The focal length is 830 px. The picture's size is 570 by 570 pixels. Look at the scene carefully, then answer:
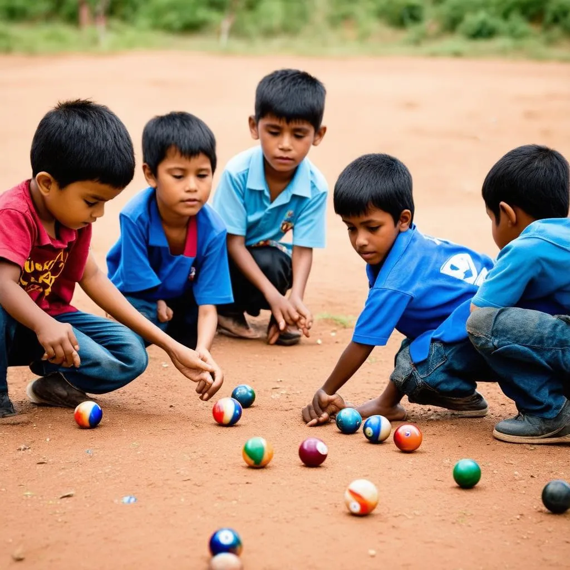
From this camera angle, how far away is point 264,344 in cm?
659

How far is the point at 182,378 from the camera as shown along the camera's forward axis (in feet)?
18.6

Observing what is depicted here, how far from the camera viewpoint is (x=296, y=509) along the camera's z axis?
11.1 feet

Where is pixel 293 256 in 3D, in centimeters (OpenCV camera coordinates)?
(7, -23, 673)

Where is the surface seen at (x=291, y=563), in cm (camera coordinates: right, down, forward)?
(2, 98, 295)

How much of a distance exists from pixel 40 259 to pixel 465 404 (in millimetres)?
2530

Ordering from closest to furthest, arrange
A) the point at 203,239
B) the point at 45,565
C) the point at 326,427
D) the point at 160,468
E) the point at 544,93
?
the point at 45,565 → the point at 160,468 → the point at 326,427 → the point at 203,239 → the point at 544,93

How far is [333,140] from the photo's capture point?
1559cm

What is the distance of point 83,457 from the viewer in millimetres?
3977

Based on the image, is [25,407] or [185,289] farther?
[185,289]

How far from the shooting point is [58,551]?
119 inches

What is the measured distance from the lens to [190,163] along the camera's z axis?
5312 mm

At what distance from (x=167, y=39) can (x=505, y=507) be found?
28.0 m

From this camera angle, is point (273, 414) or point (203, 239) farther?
point (203, 239)

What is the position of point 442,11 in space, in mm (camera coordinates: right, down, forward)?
(5229, -9047, 27625)

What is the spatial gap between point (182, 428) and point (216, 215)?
1889 mm

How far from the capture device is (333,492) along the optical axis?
3568 millimetres

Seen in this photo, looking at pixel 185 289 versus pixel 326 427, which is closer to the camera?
pixel 326 427

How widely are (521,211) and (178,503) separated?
7.71 feet

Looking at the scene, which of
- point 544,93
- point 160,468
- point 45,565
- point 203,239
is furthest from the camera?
point 544,93

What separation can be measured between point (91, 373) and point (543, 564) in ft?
9.08

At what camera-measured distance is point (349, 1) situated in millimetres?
30641

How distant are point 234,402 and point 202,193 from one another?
1.48m
